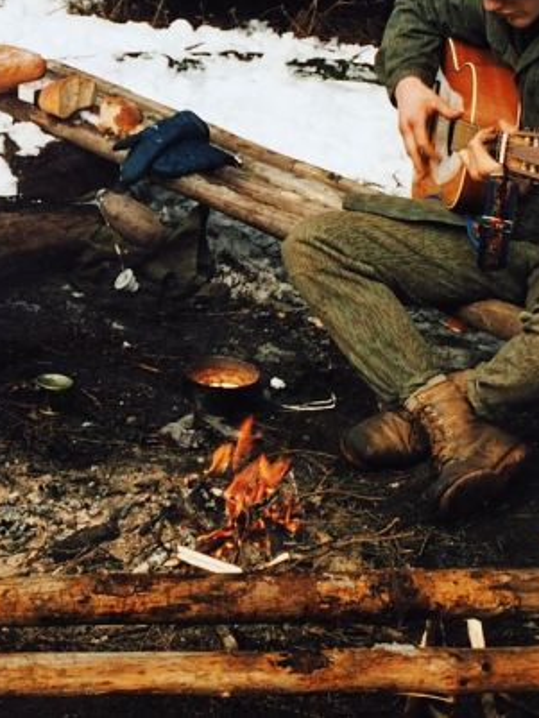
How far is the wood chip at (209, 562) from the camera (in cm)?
376.0
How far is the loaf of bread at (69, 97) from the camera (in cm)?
597.3
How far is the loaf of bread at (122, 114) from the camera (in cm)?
586.3
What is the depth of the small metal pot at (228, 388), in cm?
454.7
